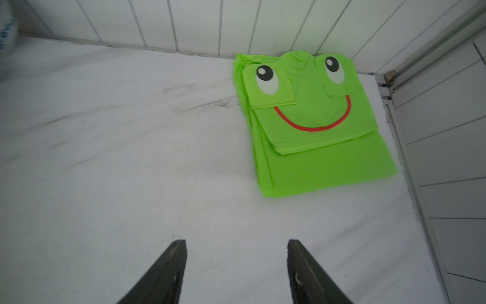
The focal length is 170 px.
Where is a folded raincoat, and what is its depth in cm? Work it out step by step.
Position in the image: (312, 126)
Edge pixels: (298, 50), (329, 187)
Apparent size = sqrt((329 - 298)**2 + (187 - 50)**2) = 140 px
Actual size ~ 23.2 cm
Depth = focal length * actual size / apparent size = 170 * 23.2 / 140 = 28.2 cm
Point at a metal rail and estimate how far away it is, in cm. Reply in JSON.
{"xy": [405, 147], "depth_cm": 34.5}
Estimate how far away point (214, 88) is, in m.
0.299
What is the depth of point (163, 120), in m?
0.264
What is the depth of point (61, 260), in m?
0.190
